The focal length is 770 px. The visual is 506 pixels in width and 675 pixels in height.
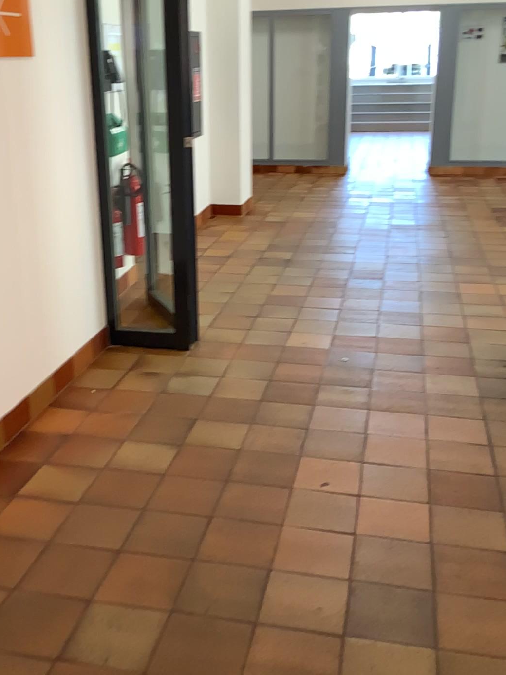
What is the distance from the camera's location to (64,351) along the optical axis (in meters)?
4.05

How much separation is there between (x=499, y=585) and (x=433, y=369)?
69.1 inches

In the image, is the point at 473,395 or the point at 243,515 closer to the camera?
the point at 243,515

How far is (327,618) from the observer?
2.32 meters

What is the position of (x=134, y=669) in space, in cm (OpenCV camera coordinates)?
(-32, 89, 213)

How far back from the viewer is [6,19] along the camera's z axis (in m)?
3.09

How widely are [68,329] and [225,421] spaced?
42.4 inches

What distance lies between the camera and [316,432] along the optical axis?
345 cm

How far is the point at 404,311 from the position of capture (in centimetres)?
492

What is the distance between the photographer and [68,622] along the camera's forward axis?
7.54ft

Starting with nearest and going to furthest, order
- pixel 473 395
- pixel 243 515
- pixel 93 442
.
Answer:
pixel 243 515 < pixel 93 442 < pixel 473 395

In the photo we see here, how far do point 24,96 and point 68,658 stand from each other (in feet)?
7.63

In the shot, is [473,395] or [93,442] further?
[473,395]

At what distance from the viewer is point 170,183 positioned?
13.3 ft

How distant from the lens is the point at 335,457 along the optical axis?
3.23 metres

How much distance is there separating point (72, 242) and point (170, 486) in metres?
1.60

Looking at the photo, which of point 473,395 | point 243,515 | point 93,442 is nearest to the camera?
point 243,515

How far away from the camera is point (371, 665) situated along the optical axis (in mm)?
2146

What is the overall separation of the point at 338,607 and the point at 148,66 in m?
3.48

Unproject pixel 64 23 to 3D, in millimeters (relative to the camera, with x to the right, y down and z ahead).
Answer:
(-916, -1530, 3656)

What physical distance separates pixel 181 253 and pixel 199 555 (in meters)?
2.02

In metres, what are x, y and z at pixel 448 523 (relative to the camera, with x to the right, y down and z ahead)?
(0.68, 0.64, 2.77)
